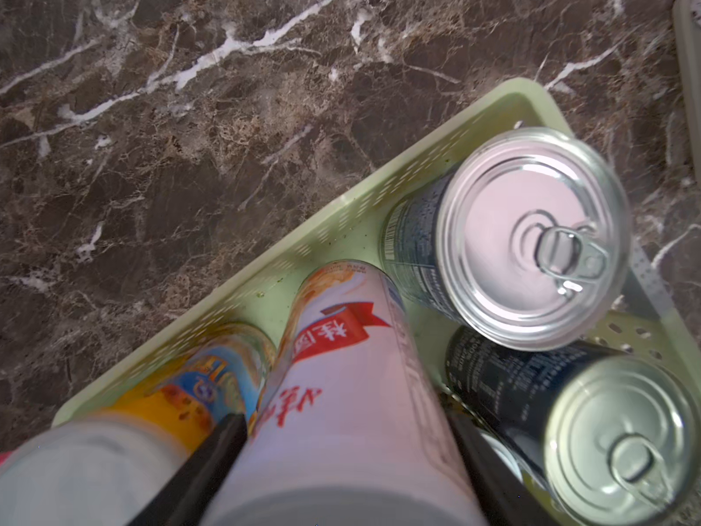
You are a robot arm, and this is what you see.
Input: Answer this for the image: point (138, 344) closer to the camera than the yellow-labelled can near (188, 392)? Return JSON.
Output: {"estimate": false}
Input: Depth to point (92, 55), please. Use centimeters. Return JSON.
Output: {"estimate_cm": 21.3}
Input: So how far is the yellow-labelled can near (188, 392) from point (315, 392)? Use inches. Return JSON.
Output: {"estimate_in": 3.1}
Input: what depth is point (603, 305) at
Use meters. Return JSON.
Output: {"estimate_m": 0.131}
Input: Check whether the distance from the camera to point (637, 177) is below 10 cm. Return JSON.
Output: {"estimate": false}
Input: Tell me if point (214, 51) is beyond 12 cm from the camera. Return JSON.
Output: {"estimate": true}
